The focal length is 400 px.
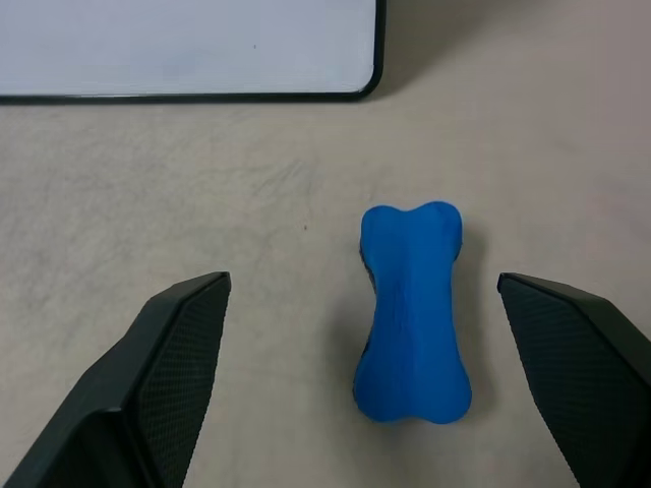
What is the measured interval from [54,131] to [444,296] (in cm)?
18.4

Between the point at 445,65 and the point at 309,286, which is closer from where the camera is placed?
the point at 309,286

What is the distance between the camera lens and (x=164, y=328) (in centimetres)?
6.7

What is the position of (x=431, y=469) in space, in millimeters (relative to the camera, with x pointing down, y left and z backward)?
(66, -33, -116)

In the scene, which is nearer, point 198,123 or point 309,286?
point 309,286

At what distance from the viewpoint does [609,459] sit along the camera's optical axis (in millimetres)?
64

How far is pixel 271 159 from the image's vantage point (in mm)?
172

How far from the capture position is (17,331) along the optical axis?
5.64 inches

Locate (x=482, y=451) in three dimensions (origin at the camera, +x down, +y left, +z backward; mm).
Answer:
(62, -48, -117)

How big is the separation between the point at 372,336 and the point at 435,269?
0.030 meters

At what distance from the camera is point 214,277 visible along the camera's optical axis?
0.094 metres

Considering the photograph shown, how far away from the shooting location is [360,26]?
167mm

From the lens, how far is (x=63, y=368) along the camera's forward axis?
13.7 cm

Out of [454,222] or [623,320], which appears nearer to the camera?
[623,320]

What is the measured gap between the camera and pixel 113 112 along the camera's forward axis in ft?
0.612

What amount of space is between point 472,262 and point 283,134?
9.6cm

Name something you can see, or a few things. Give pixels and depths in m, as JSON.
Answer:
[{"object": "eraser", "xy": [411, 310], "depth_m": 0.125}]

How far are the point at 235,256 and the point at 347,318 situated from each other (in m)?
0.049
